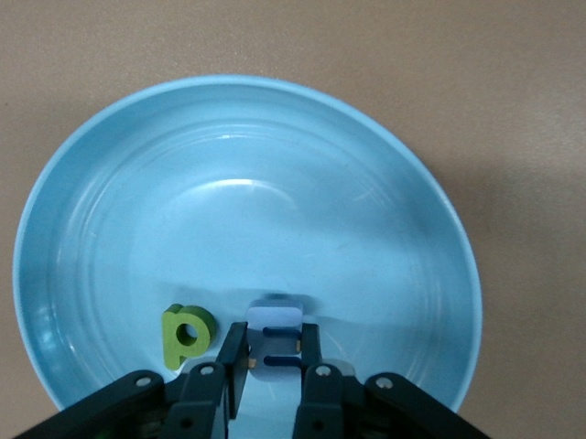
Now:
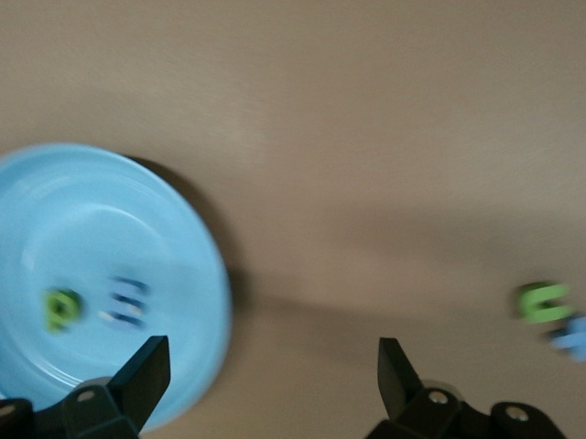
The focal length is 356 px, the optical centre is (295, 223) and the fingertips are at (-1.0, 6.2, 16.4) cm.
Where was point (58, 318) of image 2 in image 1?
[184, 350]
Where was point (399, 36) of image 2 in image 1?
out of view
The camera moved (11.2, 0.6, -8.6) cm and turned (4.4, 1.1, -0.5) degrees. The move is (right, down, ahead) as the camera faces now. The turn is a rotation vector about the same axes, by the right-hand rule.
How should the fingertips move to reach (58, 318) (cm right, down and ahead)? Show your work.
Match in image 1: (184, 350)
Lens distortion: small
Without the rotation = (184, 350) rotated by (-4.4, -1.1, 0.5) degrees = (172, 382)
Disparity in x = 172 − 58 = 114 px
Pixels from centre = 172 − 295 = -123 px
Depth = (focal length × move right − pixels from centre × move ahead) ÷ disparity = (356 × 11.2 − (-123) × (-8.6)) ÷ 114 = (3987.2 − 1057.8) ÷ 114 = 2929.4 ÷ 114 = 25.7 cm
Right of the camera ≈ -17.4 cm
Down from the camera ≈ 7.0 cm
From the fingertips = (right, down, depth) − fingertips = (-17.4, 7.0, 25.7) − (-1.0, 6.2, 16.4) = (-16.4, 0.8, 9.3) cm
If I closed now, would that point be between the fingertips? no
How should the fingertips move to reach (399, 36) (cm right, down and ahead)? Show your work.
Match in image 1: out of view, so can't triangulate
Estimated depth ≈ 21.6 cm
Right of the camera ≈ 6.4 cm
Down from the camera ≈ -11.5 cm
From the fingertips = (right, down, depth) − fingertips = (6.4, -11.5, 21.6) − (-1.0, 6.2, 16.4) = (7.4, -17.7, 5.2) cm
If I closed now, would that point be between the fingertips? no
